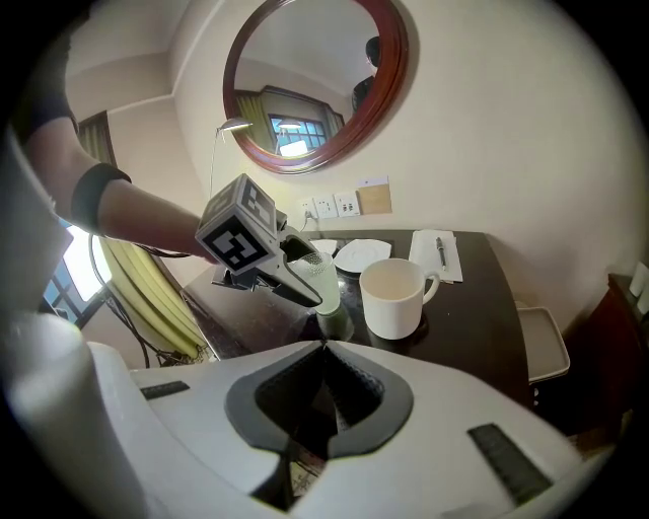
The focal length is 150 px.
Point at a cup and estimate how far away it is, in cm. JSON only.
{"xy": [320, 282], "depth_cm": 23.0}
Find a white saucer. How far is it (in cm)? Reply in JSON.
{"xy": [357, 254], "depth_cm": 40.1}
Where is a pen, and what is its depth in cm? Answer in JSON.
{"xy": [440, 245], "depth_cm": 32.2}
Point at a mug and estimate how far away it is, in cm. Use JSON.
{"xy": [392, 284], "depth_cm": 21.7}
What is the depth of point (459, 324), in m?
0.178
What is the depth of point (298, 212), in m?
0.669
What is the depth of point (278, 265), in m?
0.192
